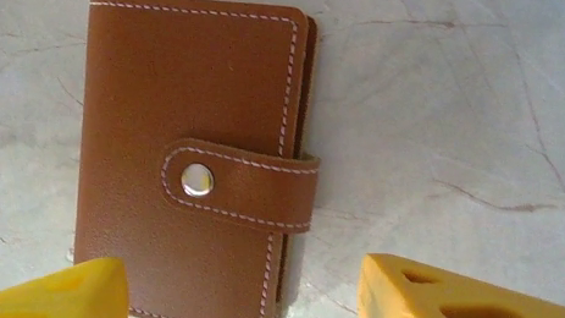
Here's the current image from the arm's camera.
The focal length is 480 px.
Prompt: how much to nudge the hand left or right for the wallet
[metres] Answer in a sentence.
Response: Compared with the fingertips, the wallet sits off to the side by 0.012 metres left.

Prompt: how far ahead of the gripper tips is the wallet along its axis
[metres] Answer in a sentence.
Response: The along-axis distance from the fingertips to the wallet works out to 0.049 metres.

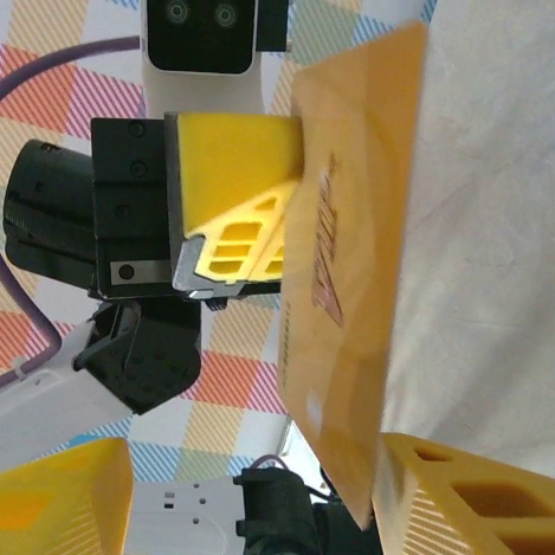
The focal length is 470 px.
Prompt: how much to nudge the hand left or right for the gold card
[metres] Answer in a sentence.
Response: Compared with the fingertips, the gold card sits off to the side by 0.018 metres right.

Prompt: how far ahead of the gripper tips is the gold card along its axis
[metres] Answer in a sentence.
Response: The along-axis distance from the fingertips to the gold card works out to 0.016 metres.

